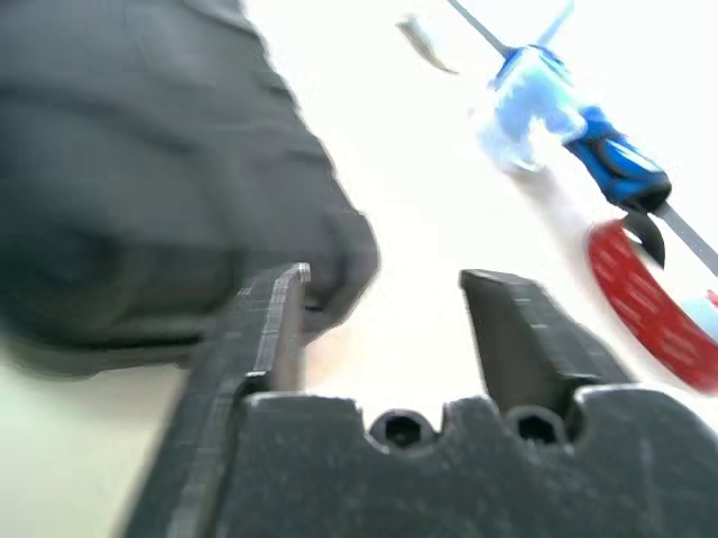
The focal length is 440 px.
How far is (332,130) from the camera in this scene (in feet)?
1.140

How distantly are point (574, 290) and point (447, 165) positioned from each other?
6.41 inches

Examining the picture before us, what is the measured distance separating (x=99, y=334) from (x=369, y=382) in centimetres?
11.7

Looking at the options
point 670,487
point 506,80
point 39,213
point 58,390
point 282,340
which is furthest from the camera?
point 506,80

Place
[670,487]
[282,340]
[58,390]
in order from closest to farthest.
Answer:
[670,487] → [282,340] → [58,390]

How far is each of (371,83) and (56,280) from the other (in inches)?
15.96

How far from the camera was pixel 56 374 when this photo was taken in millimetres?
144

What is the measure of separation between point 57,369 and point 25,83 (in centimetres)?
8.9

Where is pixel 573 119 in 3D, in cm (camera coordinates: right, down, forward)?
(22.2, -14.8, 45.4)

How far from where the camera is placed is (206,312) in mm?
154

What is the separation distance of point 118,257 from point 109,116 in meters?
0.051

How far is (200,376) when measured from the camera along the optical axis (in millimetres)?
69

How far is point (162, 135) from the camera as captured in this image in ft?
0.501

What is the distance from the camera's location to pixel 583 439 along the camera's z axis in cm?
5.5

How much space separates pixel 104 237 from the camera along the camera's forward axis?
4.93 inches

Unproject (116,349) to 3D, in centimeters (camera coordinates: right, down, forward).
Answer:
(-7.9, 2.8, 14.5)

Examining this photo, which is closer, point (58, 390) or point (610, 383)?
point (610, 383)

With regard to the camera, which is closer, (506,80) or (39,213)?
(39,213)

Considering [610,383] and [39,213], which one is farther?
[39,213]

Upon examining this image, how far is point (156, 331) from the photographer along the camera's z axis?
5.85 inches

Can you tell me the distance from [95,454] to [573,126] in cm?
48.3

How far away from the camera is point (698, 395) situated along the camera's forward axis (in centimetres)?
39.0

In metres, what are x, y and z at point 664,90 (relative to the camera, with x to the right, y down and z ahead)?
(0.480, -0.271, 0.693)
